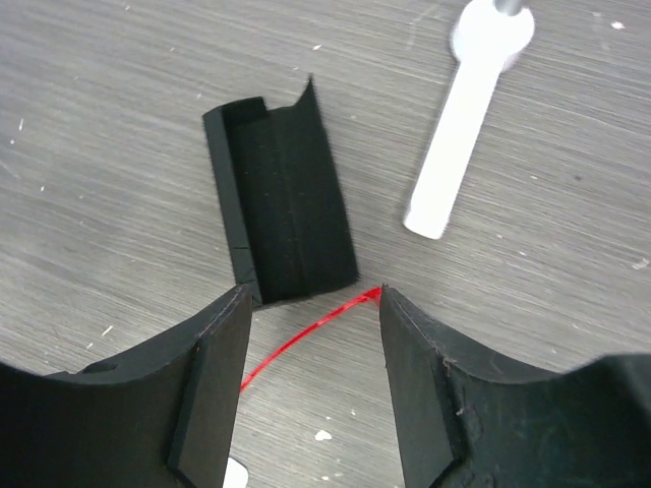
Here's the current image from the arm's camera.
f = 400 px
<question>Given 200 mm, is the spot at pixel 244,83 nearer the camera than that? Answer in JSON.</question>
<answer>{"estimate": false}</answer>
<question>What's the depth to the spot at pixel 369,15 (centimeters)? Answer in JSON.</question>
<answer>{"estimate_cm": 36}</answer>
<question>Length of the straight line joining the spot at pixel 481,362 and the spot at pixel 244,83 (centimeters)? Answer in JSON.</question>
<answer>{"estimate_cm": 33}</answer>
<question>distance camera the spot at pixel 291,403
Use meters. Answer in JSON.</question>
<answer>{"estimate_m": 0.29}</answer>
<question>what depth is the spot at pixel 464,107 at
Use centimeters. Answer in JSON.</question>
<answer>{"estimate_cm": 31}</answer>
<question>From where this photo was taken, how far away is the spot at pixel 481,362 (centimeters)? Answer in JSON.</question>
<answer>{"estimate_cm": 8}</answer>
